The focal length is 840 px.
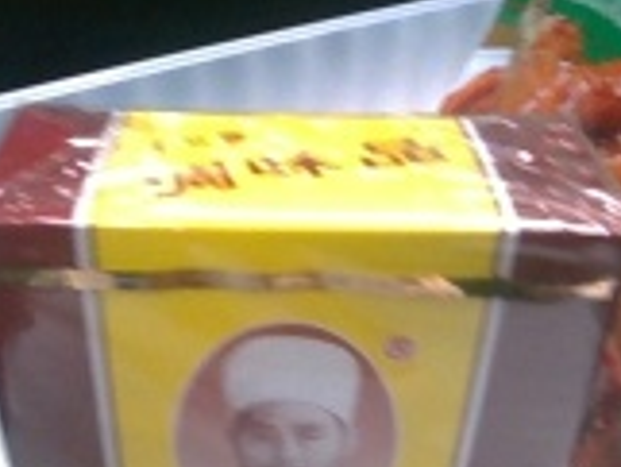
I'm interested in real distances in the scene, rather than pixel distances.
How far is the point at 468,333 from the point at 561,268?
1.1cm

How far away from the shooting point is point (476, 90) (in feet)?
0.710

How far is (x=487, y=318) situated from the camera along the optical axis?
0.252 feet

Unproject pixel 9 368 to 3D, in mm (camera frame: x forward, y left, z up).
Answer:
(69, 26, -12)

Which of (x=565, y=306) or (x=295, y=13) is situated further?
(x=295, y=13)

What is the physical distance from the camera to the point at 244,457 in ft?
0.280

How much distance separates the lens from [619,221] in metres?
0.067

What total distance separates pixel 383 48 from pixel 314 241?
0.509ft

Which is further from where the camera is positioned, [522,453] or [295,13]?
[295,13]

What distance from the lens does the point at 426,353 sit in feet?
0.258

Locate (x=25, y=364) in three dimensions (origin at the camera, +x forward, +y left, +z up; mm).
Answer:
(74, 26, -12)

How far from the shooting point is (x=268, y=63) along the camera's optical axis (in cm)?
20.5

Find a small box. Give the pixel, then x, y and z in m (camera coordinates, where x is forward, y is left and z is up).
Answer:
(295,434), at (0.084, 0.002, -0.020)

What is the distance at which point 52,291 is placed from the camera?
0.068 metres

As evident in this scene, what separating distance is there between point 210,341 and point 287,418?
12 millimetres

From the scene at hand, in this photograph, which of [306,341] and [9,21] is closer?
[306,341]

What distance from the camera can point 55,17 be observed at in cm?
106.7

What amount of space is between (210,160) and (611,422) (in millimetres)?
83
